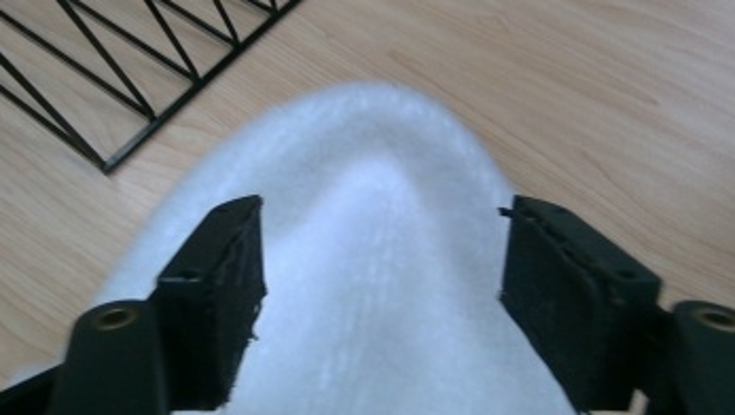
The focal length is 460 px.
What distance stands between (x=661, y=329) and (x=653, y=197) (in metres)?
0.20

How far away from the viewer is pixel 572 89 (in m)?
0.26

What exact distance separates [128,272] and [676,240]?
0.24 meters

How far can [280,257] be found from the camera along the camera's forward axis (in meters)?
0.19

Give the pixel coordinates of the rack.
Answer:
(109, 41)

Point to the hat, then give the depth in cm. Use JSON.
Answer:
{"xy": [365, 157], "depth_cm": 19.3}

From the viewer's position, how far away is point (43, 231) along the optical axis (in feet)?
0.64

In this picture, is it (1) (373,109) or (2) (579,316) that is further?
(1) (373,109)

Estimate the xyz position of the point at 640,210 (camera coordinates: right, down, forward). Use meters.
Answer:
(0.134, 0.001, 0.232)

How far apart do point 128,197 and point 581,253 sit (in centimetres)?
19.3

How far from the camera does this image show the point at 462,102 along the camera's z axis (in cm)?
24.8

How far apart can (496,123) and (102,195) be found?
19.7 cm

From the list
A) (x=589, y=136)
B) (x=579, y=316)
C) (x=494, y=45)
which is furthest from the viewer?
(x=494, y=45)

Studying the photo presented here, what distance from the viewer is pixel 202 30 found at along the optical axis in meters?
0.25

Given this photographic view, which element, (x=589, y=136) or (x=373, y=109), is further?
(x=589, y=136)

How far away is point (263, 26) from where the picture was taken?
251 millimetres

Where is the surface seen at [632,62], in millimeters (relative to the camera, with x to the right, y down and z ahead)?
(155, -85, 273)

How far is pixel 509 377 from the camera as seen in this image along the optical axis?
19.3 centimetres

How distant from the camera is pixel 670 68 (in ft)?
0.90
